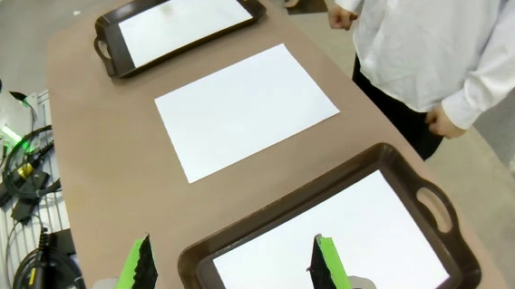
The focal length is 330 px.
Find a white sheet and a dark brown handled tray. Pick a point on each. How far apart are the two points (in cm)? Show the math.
White sheet: at (244, 108), depth ≈ 60.3 cm
Dark brown handled tray: at (202, 282), depth ≈ 45.1 cm
Offset across the image ≈ 27.9 cm
Depth offset = 60.3 − 45.1 = 15.2 cm
Distance = √(offset across the image² + depth offset²) = √(27.9² + 15.2²) = 31.8 cm
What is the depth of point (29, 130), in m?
0.829
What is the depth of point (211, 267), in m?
0.460
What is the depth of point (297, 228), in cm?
47.0
